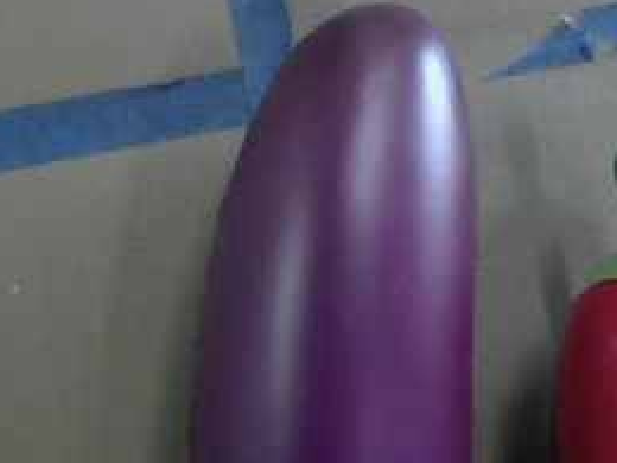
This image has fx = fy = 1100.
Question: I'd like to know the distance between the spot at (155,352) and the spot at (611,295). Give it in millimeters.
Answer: 74

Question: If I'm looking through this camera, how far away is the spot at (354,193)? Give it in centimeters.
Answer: 15.9

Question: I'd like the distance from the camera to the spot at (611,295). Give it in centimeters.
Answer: 16.9

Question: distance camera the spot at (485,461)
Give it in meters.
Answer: 0.190

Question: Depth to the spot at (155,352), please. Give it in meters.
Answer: 0.184

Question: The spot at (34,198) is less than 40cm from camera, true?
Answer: yes

